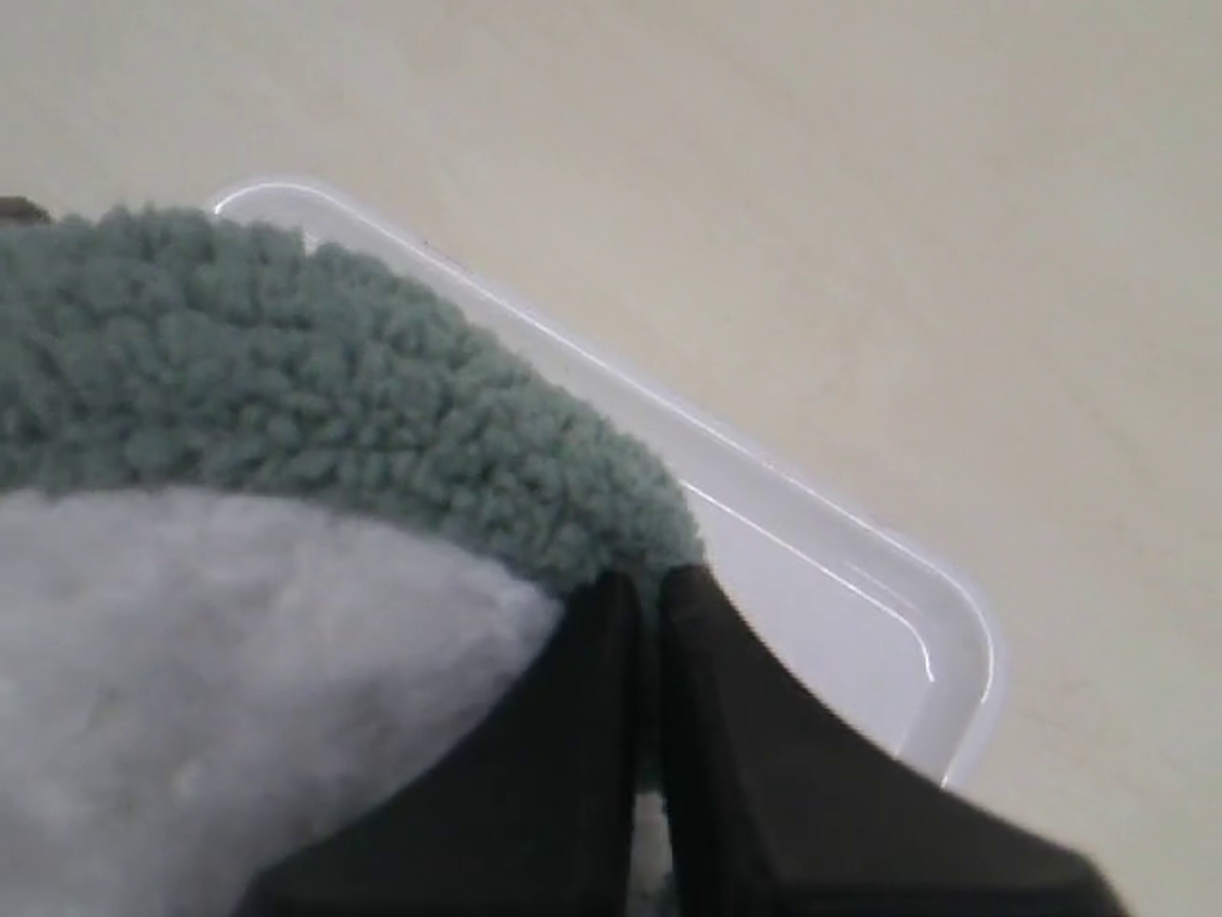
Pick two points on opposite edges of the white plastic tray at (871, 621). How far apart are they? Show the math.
Real span ≈ 23.9 cm
Opposite edges: (333, 191), (994, 722)
Apparent span = √((994 − 333)² + (722 − 191)²) = 848 px
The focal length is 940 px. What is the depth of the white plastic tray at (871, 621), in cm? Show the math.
Distance from the camera = focal length × real span / apparent span = 940 × 23.9 / 848 = 26.5 cm
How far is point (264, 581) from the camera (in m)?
0.112
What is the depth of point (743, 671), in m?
0.088
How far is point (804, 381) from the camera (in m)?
0.276
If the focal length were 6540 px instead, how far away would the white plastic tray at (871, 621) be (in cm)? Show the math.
Distance from the camera = focal length × real span / apparent span = 6540 × 23.9 / 848 = 184.3 cm
